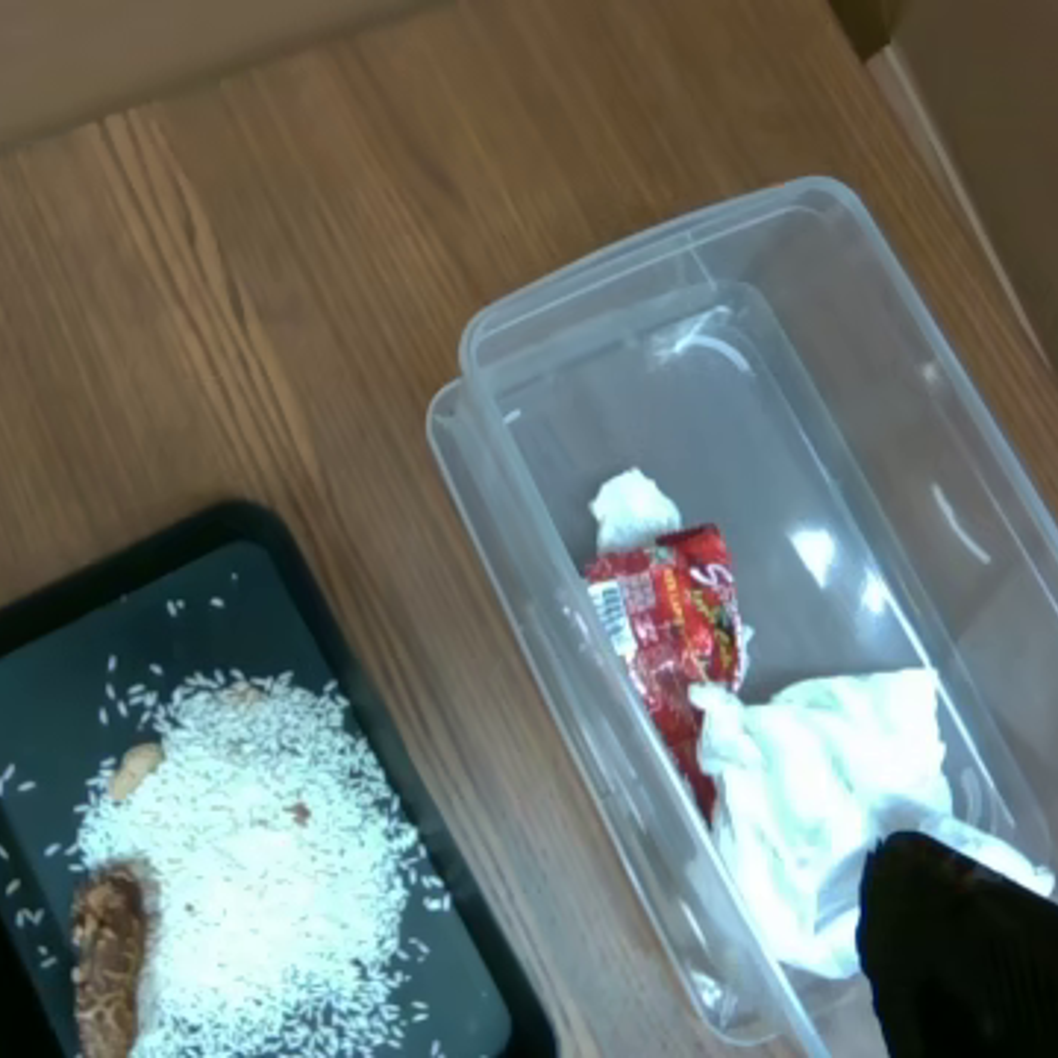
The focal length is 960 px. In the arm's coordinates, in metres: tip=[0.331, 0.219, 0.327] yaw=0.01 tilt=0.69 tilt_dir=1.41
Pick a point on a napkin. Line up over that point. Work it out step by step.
Napkin: pixel (821, 777)
Going straight down, the gripper lands at: (299, 776)
Gap right in the image ≈ 0.222 m
Gap up in the image ≈ 0.002 m
Image right, in the arm's axes = (cos(yaw), sin(yaw)) = (cos(0.01), sin(0.01)) = (1.000, 0.010)
Image up, in the arm's axes = (-sin(yaw), cos(yaw)) = (-0.010, 1.000)
Move = gap right × image right + gap up × image up = 0.222 × (1.000, 0.010) + 0.002 × (-0.010, 1.000) = (0.222, 0.004) m
New position = tip + move = (0.331, 0.219) + (0.222, 0.004) = (0.553, 0.223) m
Distance to move = √(0.222² + 0.004²) = 0.222 m
Lined up before moving (within 0.02 m)? 0.222 ≥ 0.02, so no
